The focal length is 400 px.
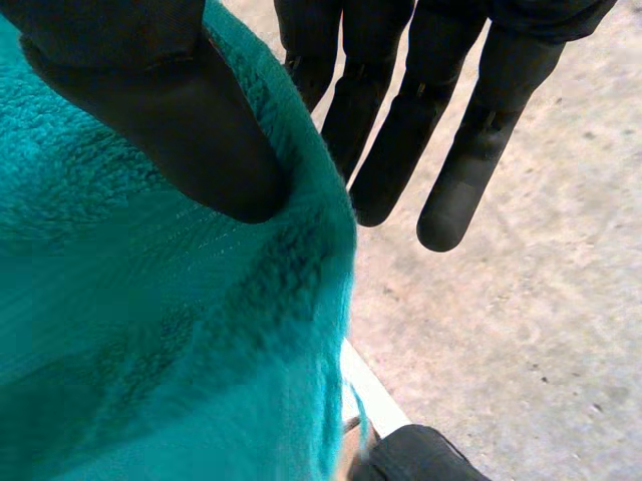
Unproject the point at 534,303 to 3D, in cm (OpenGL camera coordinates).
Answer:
(29.6, -9.0, -53.6)

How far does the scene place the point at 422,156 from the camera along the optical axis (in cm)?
56.5

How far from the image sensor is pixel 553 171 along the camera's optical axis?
508 millimetres

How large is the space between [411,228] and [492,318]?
6.70 inches

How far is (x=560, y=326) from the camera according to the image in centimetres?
52.5

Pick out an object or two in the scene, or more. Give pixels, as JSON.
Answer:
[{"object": "towel", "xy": [150, 332]}]

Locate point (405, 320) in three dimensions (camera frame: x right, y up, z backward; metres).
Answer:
(0.137, -0.129, -0.613)

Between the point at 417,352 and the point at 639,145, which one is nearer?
the point at 639,145

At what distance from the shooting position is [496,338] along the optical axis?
1.846 ft

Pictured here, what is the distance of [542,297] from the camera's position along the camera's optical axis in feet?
1.741

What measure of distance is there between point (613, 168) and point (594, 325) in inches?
7.89

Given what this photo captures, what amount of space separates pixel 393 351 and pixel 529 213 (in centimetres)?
28.6

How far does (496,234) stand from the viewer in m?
0.545

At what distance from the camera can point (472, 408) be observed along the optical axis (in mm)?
590

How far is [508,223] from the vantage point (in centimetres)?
53.8

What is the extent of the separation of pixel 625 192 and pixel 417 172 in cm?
25.3
